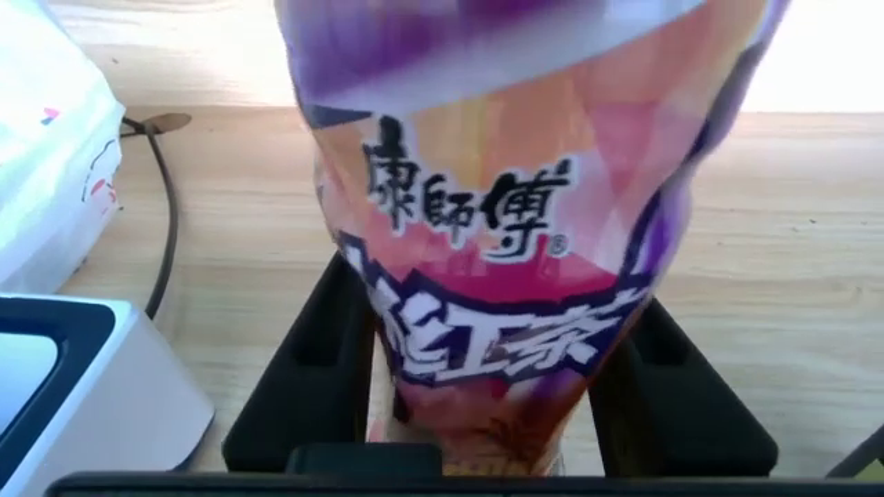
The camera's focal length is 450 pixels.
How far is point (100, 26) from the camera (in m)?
0.404
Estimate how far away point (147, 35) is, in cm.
40.4
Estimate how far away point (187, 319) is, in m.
0.226
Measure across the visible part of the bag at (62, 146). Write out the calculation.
Actual size ≈ 13.4 cm
Opposite edges: (62, 31), (62, 286)
Size in pixels = 286 − 31 = 255 px
